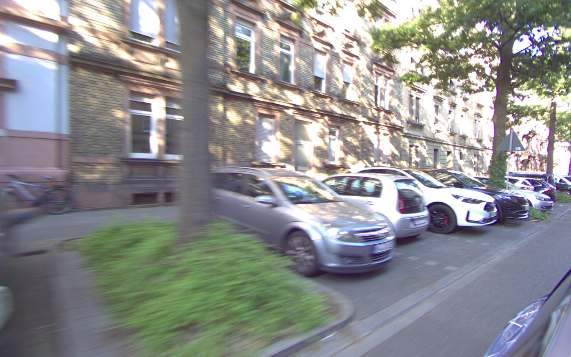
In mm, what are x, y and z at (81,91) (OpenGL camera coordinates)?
(-5584, 2236, -8234)

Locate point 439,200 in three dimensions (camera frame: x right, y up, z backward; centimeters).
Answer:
(418, -64, -780)

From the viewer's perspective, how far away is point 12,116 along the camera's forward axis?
7306 mm

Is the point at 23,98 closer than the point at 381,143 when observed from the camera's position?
Yes

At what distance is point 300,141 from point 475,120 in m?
24.4

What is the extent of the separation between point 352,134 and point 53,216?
13.8 meters

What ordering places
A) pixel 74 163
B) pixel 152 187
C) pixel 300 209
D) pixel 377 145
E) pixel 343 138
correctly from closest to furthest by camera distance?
pixel 300 209 → pixel 74 163 → pixel 152 187 → pixel 343 138 → pixel 377 145

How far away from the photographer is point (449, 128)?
84.7 feet

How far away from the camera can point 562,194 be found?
1887 centimetres

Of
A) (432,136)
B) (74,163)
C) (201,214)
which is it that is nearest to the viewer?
(201,214)

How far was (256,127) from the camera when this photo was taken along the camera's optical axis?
12.3 m

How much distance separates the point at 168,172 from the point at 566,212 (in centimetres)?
1599

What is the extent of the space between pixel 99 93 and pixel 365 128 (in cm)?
1333

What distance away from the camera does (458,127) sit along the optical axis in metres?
27.2

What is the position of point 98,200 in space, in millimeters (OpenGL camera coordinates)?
(-5236, -713, -8444)

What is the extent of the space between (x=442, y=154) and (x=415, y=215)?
2195 centimetres

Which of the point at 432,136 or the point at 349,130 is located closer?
the point at 349,130

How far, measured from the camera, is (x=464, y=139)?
28.1m

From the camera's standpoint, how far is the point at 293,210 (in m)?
4.37

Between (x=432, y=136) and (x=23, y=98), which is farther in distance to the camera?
(x=432, y=136)

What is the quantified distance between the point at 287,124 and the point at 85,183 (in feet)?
26.6

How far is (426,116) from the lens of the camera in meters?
22.5

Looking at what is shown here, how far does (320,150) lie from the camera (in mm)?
14935
